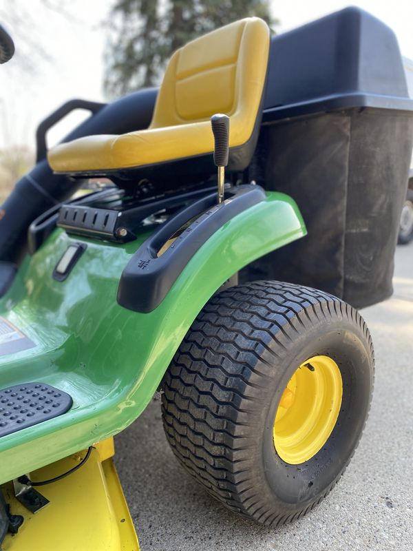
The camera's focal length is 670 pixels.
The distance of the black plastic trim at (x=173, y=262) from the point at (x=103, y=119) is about 0.97 metres.
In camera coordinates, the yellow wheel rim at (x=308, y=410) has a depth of 1.43 metres.
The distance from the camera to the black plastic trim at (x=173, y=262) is 1.22 metres.
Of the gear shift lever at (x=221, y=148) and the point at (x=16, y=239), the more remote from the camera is the point at (x=16, y=239).
